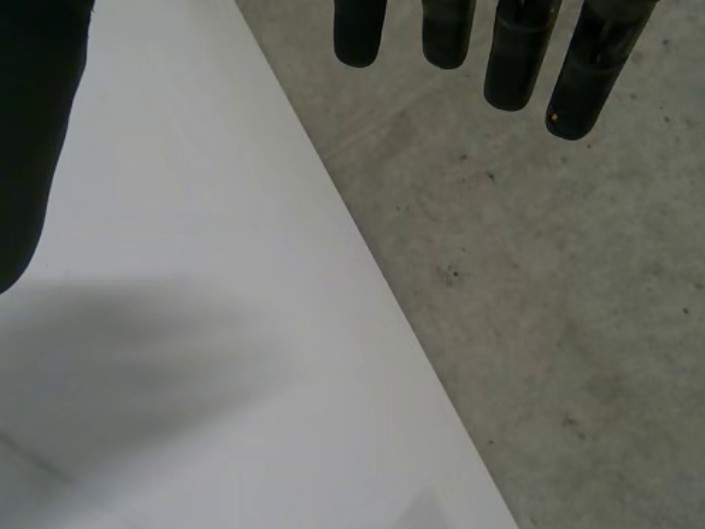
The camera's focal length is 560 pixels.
distance from camera to the surface at (x=326, y=329) (centimeters)	46
the surface at (x=134, y=163) depth (from camera) (centimeters)	35
camera-to-surface at (x=366, y=429) distance (centimeters)	43
depth at the surface at (x=108, y=149) (centimeters)	33
Euclidean the surface at (x=366, y=429)–the surface at (x=326, y=329) (centimeters)	9
viewer distance to the surface at (x=135, y=169) (centimeters)	35
